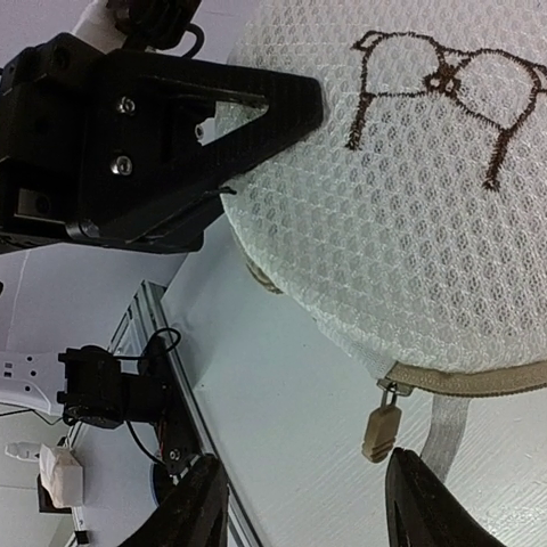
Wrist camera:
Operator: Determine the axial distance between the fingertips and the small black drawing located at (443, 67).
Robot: 3.8 centimetres.
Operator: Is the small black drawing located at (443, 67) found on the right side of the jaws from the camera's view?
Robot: Yes.
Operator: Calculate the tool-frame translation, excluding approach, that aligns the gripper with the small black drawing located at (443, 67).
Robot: 3.4 centimetres right; 9.7 centimetres up.
